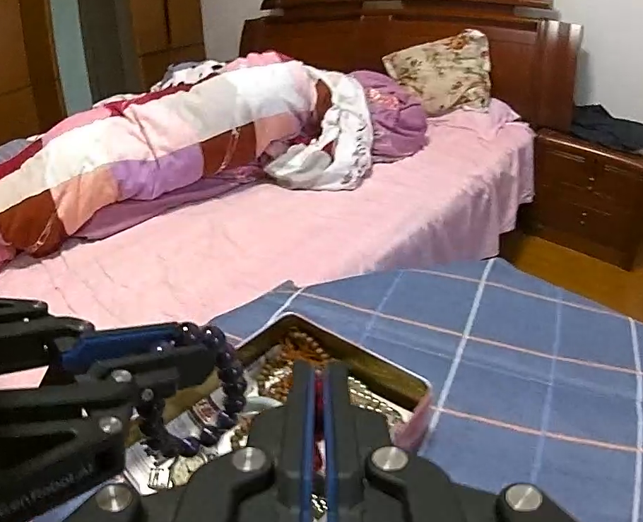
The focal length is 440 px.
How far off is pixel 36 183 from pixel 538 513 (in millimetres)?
1062

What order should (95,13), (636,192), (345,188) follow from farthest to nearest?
(95,13)
(636,192)
(345,188)

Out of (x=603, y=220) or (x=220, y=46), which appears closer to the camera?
(x=603, y=220)

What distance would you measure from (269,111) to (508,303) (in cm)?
83.7

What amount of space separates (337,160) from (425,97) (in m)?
0.759

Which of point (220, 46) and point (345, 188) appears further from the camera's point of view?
point (220, 46)

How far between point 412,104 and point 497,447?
1.229m

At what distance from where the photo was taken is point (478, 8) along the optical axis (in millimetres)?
1640

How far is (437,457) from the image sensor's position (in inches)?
11.57

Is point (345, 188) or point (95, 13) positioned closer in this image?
point (345, 188)

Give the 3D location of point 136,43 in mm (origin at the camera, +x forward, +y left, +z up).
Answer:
(2526, 1270, 1506)

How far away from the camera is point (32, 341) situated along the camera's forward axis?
0.142 meters

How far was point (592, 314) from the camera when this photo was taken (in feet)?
1.306

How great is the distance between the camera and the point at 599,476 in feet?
0.821

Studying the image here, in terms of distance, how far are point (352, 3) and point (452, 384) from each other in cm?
225.5

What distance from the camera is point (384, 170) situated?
47.58 inches

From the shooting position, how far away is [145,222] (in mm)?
987

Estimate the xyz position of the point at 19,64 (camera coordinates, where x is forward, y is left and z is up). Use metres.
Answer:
(2.037, 1.894, 1.248)

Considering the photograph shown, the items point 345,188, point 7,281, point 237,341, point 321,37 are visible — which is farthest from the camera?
point 321,37

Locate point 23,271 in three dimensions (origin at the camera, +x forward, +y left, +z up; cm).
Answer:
(82.7, 68.3, -2.3)

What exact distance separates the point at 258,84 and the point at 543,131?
3.927 ft

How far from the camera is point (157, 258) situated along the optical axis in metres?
0.838

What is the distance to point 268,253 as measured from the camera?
0.836m
